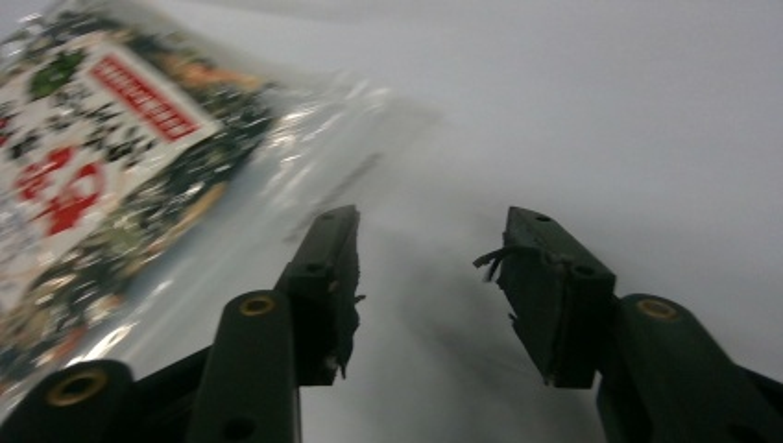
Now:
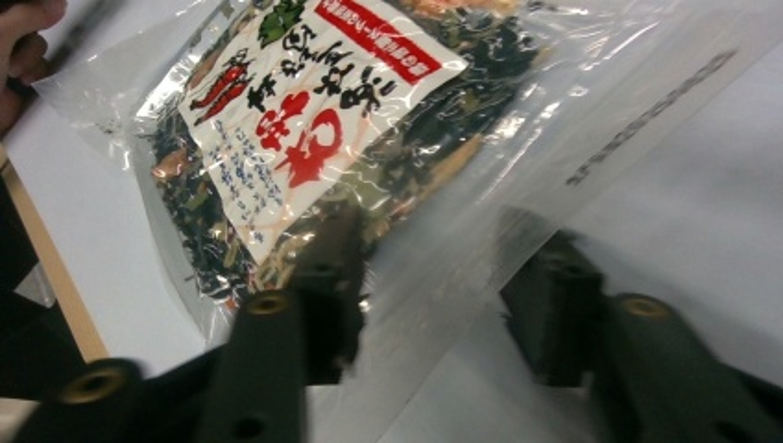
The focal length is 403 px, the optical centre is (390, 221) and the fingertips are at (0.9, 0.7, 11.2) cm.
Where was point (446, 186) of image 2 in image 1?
[195, 226]
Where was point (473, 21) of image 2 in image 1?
[230, 92]
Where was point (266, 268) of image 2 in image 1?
[16, 317]
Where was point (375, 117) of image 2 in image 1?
[137, 169]
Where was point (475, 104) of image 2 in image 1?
[219, 159]
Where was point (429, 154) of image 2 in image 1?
[180, 200]
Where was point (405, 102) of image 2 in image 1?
[164, 157]
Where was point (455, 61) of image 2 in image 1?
[211, 124]
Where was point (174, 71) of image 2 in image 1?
out of view
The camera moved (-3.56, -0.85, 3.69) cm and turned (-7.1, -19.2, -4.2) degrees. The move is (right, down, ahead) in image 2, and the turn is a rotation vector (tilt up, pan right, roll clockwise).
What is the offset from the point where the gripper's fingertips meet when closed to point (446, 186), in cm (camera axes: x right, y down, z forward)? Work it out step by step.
Same point in image 1: (195, 226)
Lens distortion: small
With the camera's turn undone = (195, 226) rotated by (7.1, 19.2, 4.2) degrees = (344, 169)
Disparity in x = 344 - 446 = -102 px
Pixels from centre = 344 - 390 = -46 px
Depth = (focal length × move right - pixels from centre × move ahead) / disparity = (403 × (-3.56) - (-46) × 3.69) / (-102) = (-1434.68 - (-169.74)) / (-102) = -1264.94 / (-102) = 12.4 cm
Right of the camera = (x - centre x) × depth / focal length = (446 - 390) × 12.4 / 403 = 1.7 cm
Down from the camera = (y - centre y) × depth / focal length = (186 - 221) × 12.4 / 403 = -1.1 cm
From the fingertips = (right, down, depth) - fingertips = (1.7, -1.1, 12.4) - (0.9, 0.7, 11.2) = (0.8, -1.8, 1.2) cm
Is that point where the fingertips would close? no
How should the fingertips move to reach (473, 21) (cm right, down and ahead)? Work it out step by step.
Same point in image 1: (230, 92)
Lens distortion: small
With the camera's turn undone = (230, 92) rotated by (7.1, 19.2, 4.2) degrees = (380, 39)
Disparity in x = 380 - 473 = -93 px
Pixels from centre = 380 - 390 = -10 px
Depth = (focal length × move right - pixels from centre × move ahead) / disparity = (403 × (-3.56) - (-10) × 3.69) / (-93) = (-1434.68 - (-36.9)) / (-93) = -1397.78 / (-93) = 15.0 cm
Right of the camera = (x - centre x) × depth / focal length = (473 - 390) × 15.0 / 403 = 3.1 cm
Down from the camera = (y - centre y) × depth / focal length = (21 - 221) × 15.0 / 403 = -7.4 cm
From the fingertips = (right, down, depth) - fingertips = (3.1, -7.4, 15.0) - (0.9, 0.7, 11.2) = (2.2, -8.1, 3.8) cm
Is that point where the fingertips would close? no
